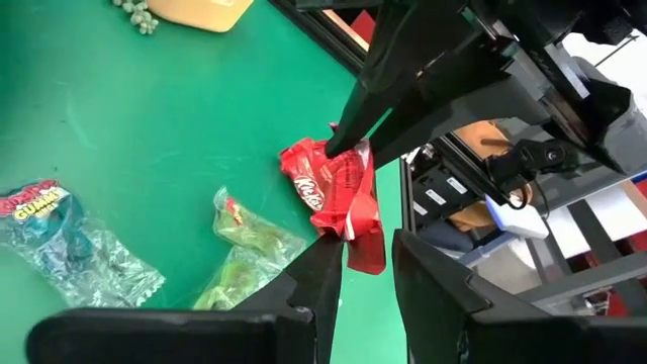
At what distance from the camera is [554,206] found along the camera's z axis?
1.004m

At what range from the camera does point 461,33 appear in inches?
4.27

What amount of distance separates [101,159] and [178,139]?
0.050 meters

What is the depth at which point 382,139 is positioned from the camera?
0.148m

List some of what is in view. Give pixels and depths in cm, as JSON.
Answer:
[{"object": "greenish sweet", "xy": [254, 253], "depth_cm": 20.2}]

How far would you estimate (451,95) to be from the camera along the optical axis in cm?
13.3

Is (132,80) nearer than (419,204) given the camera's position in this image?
Yes

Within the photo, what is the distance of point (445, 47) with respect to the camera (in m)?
0.113

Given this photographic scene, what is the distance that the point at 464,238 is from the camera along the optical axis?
1061 millimetres

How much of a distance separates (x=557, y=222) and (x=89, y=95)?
121.22 inches

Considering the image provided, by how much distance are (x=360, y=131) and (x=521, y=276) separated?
2619mm

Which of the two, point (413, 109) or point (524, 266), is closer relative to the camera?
point (413, 109)

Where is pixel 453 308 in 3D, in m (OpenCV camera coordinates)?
(0.024, 0.023, 0.061)

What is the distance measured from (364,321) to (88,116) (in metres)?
0.222

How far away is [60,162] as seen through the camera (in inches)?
6.46

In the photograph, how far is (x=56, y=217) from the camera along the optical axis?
0.467ft

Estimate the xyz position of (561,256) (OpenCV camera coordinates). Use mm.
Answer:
(1662, 502, 2291)

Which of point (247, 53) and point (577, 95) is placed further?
point (247, 53)
